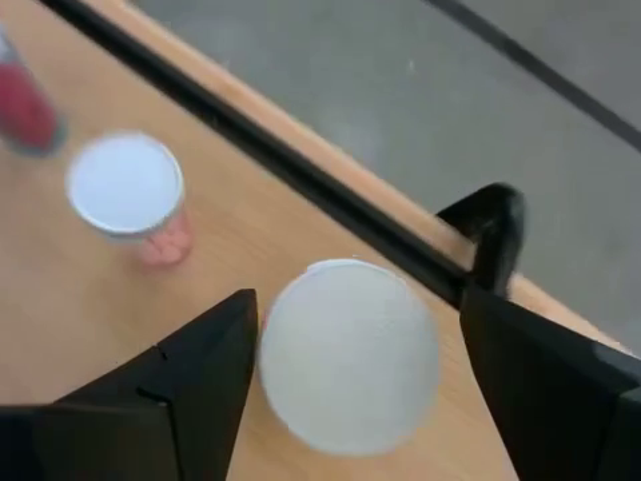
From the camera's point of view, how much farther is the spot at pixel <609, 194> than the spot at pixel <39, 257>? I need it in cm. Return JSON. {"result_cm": 116.1}
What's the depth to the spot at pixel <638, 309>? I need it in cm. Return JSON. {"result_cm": 123.5}
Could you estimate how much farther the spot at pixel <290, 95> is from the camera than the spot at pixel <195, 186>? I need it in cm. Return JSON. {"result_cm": 103.4}
